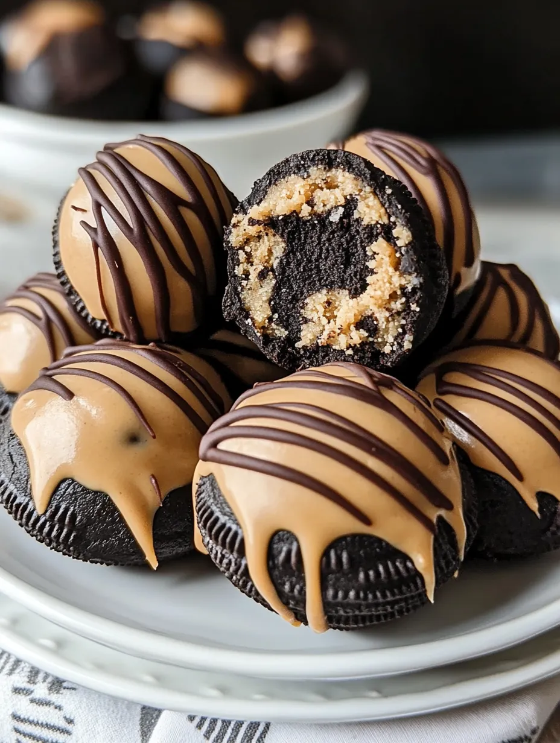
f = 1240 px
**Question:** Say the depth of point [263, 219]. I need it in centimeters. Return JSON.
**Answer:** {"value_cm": 22.5}

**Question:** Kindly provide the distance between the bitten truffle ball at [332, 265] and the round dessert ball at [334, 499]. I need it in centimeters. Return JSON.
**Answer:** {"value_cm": 4.7}

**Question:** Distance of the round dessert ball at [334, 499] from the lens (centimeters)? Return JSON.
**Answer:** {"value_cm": 20.1}

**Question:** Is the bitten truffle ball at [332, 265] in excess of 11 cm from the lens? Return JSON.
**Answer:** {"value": true}

